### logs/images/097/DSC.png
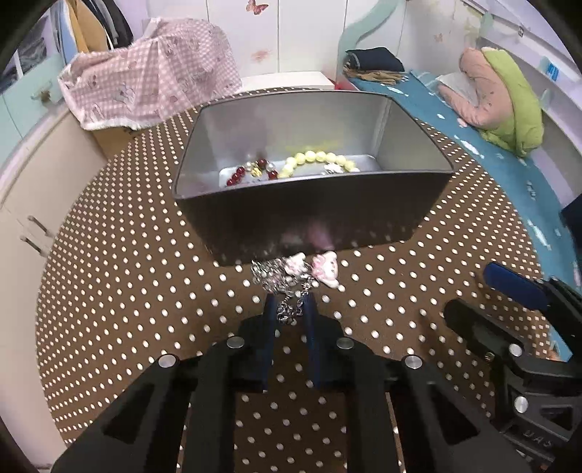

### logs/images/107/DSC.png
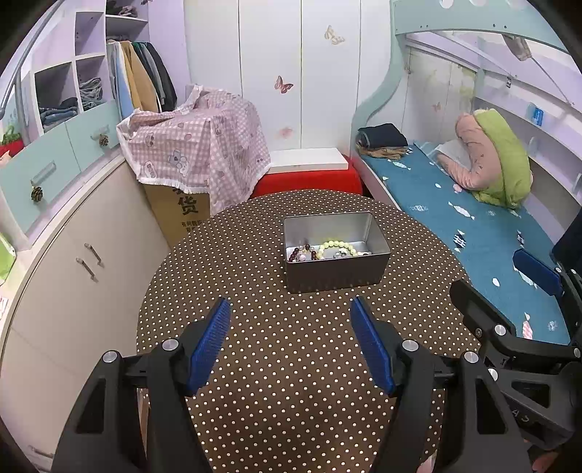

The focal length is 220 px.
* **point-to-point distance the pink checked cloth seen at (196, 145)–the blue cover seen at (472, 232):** 1.28m
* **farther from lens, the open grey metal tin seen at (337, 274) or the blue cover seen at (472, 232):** The blue cover
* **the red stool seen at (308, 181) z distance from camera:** 1.38m
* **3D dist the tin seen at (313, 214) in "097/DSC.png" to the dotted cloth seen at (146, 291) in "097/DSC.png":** 0.13m
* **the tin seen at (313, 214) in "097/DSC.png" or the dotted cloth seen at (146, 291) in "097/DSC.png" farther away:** The dotted cloth
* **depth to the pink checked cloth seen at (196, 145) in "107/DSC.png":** 0.77m
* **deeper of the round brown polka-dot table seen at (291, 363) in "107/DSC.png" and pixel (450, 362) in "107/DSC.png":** The round brown polka-dot table seen at (291, 363) in "107/DSC.png"
